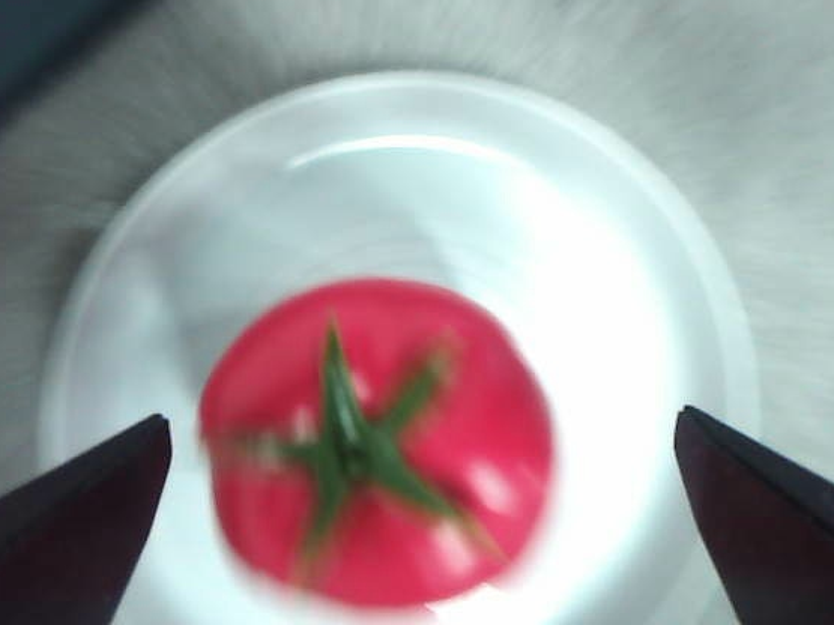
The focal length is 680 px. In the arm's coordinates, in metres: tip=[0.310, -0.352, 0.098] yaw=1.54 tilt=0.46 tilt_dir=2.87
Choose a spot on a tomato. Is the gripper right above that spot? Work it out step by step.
Tomato: pixel (385, 443)
Going straight down, the gripper lands at: (422, 417)
Gap right in the picture ≈ -0.008 m
Gap up in the picture ≈ -0.004 m
Picture right, in the arm's axes = (cos(yaw), sin(yaw)) = (cos(1.54), sin(1.54)) = (0.031, 1.000)
Picture up, in the arm's axes = (-sin(yaw), cos(yaw)) = (-1.000, 0.031)
Move = gap right × picture right + gap up × picture up = -0.008 × (0.031, 1.000) + (-0.004) × (-1.000, 0.031) = (0.004, -0.008) m
New position = tip + move = (0.310, -0.352) + (0.004, -0.008) = (0.314, -0.360) m
Length of the move = √(0.004² + (-0.008)²) = 0.009 m
Lined up (within 0.02 m)? 0.009 < 0.02, so yes
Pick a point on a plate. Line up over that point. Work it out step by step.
Plate: pixel (610, 233)
Going straight down, the gripper lands at: (422, 417)
Gap right in the picture ≈ 0.060 m
Gap up in the picture ≈ 0.045 m
Picture right, in the arm's axes = (cos(yaw), sin(yaw)) = (cos(1.54), sin(1.54)) = (0.031, 1.000)
Picture up, in the arm's axes = (-sin(yaw), cos(yaw)) = (-1.000, 0.031)
Move = gap right × picture right + gap up × picture up = 0.060 × (0.031, 1.000) + 0.045 × (-1.000, 0.031) = (-0.043, 0.061) m
New position = tip + move = (0.310, -0.352) + (-0.043, 0.061) = (0.267, -0.291) m
Length of the move = √((-0.043)² + 0.061²) = 0.075 m
Already lined up (within 0.02 m)? 0.075 ≥ 0.02, so no
